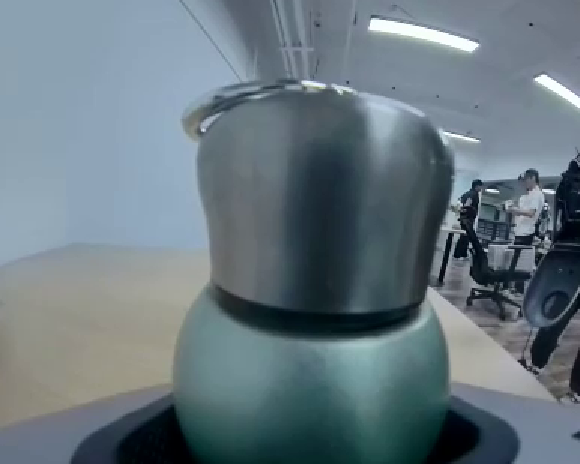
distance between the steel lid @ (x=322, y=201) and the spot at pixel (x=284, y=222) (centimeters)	1.5
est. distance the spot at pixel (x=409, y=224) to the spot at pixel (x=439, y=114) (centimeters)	711.7
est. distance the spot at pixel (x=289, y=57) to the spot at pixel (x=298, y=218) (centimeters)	360.3
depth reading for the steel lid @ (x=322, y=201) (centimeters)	7.9
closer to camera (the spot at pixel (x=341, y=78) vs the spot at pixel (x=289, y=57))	spot at pixel (x=289, y=57)
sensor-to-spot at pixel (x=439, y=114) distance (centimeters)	511.9
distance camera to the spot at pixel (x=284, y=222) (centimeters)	8.0
